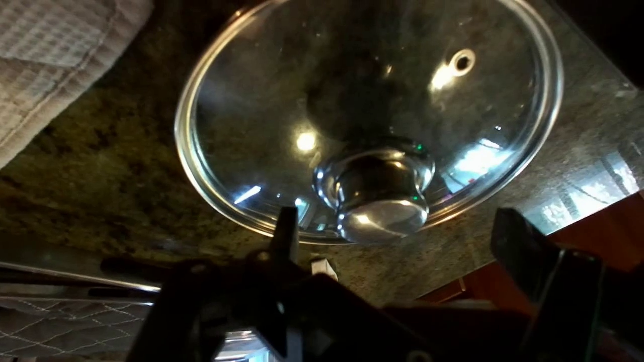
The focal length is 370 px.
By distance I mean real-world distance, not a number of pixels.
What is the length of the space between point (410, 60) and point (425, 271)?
248 millimetres

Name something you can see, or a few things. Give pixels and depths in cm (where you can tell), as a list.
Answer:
- glass lid (369,116)
- quilted cloth (55,66): 15.0 cm
- stone desk (116,200): 23.3 cm

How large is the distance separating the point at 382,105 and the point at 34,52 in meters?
0.150

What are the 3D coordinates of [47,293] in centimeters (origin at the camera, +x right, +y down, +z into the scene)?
(-18.9, 7.6, 25.2)

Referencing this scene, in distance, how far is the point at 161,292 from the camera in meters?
0.098

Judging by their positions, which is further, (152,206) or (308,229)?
(308,229)

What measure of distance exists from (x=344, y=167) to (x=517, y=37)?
9.6cm

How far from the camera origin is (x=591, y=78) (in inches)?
7.43

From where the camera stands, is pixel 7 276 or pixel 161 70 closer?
pixel 161 70

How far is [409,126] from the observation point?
203 mm

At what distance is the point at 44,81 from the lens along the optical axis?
155mm

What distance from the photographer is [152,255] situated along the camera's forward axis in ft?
0.949

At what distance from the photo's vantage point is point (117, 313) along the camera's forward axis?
31.3 centimetres

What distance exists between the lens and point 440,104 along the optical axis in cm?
19.2

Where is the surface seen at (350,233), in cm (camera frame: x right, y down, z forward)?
(1.2, 2.4, 17.5)

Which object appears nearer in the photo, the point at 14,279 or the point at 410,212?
the point at 410,212

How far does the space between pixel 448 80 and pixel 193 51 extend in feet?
0.390

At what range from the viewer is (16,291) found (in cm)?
25.4
